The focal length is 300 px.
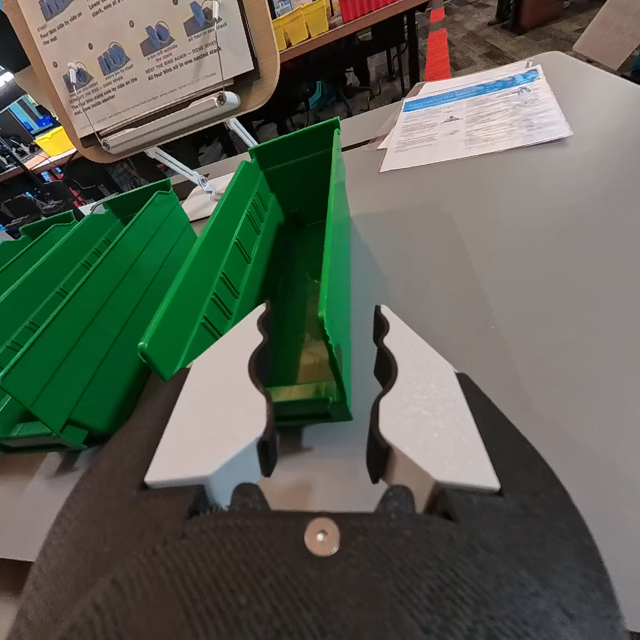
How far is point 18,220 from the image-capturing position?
0.714 metres

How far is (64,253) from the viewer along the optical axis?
0.327 m

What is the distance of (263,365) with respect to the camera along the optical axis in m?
0.106

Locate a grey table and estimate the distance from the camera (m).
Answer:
(507, 283), 0.237 m

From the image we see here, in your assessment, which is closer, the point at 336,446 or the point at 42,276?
the point at 336,446

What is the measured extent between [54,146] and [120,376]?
8.235 ft

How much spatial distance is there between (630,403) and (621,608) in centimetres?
9.7

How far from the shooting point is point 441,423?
0.073 metres

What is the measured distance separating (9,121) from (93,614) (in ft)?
10.437

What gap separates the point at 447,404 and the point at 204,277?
184 millimetres

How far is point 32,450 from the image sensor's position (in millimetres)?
237

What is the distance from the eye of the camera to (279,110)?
219.6 cm

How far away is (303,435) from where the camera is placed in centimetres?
20.5

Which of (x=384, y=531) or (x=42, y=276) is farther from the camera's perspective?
(x=42, y=276)

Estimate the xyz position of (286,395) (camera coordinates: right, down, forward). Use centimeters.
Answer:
(-1.9, 4.5, 17.0)

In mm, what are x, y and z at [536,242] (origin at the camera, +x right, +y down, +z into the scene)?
(188, -65, 256)

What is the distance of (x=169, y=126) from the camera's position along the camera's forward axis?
40.8 cm

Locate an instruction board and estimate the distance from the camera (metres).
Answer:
(143, 54), 0.386 metres

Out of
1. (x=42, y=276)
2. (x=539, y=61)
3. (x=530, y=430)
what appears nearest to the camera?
(x=530, y=430)

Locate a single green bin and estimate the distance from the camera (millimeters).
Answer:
(296,253), 362 millimeters

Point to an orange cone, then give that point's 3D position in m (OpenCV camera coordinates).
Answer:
(438, 42), at (0.946, -2.182, 2.438)
